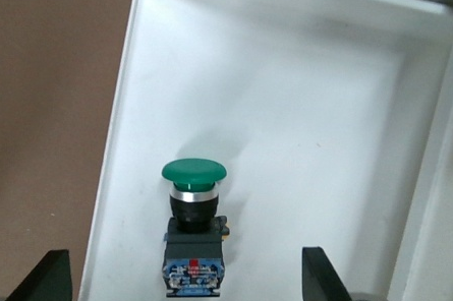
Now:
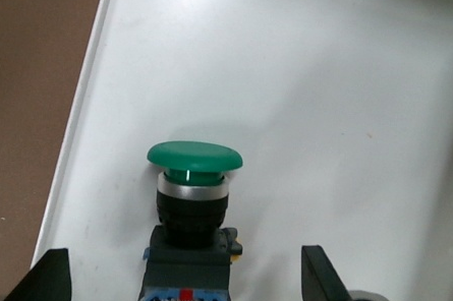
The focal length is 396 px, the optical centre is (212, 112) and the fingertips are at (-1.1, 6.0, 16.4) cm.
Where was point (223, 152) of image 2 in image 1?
[213, 167]
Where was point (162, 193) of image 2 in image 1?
[173, 197]
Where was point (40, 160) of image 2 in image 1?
[77, 168]
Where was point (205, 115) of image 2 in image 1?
[200, 138]
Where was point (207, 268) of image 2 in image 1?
[206, 245]
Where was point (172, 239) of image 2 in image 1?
[181, 227]
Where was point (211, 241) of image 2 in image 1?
[208, 226]
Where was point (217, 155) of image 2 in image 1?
[209, 170]
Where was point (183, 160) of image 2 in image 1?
[186, 176]
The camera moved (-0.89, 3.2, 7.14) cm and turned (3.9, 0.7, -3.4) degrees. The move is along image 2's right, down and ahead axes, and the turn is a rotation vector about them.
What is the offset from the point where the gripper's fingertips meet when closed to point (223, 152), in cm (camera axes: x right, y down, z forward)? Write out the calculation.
Same point in image 1: (213, 167)
Lens distortion: small
Without the rotation = (213, 167) rotated by (-3.9, -0.7, 3.4) degrees = (204, 195)
Parallax in y = 195 − 152 = 43 px
Pixels from centre = 195 − 112 = 83 px
Depth = (focal length × move down − pixels from centre × move ahead) ÷ parallax = (396 × 3.2 − 83 × 7.14) ÷ 43 = (1267.2 − 592.62) ÷ 43 = 674.58 ÷ 43 = 15.7 cm
Right of the camera = (x − centre x) × depth ÷ focal length = (223 − 212) × 15.7 ÷ 396 = 0.4 cm
Down from the camera = (y − centre y) × depth ÷ focal length = (152 − 112) × 15.7 ÷ 396 = 1.6 cm
Offset = (right, down, depth) − fingertips = (0.4, 1.6, 15.7) − (-1.1, 6.0, 16.4) = (1.5, -4.4, -0.7) cm
Between the fingers? no
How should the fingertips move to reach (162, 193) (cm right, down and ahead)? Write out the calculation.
Same point in image 1: (173, 197)
Lens distortion: small
Without the rotation = (173, 197) rotated by (-3.9, -0.7, 3.4) degrees = (162, 223)
Parallax in y = 223 − 193 = 30 px
Pixels from centre = 223 − 112 = 111 px
Depth = (focal length × move down − pixels from centre × move ahead) ÷ parallax = (396 × 3.2 − 111 × 7.14) ÷ 30 = (1267.2 − 792.54) ÷ 30 = 474.66 ÷ 30 = 15.8 cm
Right of the camera = (x − centre x) × depth ÷ focal length = (162 − 212) × 15.8 ÷ 396 = -2.0 cm
Down from the camera = (y − centre y) × depth ÷ focal length = (193 − 112) × 15.8 ÷ 396 = 3.2 cm
Offset = (right, down, depth) − fingertips = (-2.0, 3.2, 15.8) − (-1.1, 6.0, 16.4) = (-0.9, -2.8, -0.6) cm
Between the fingers? no
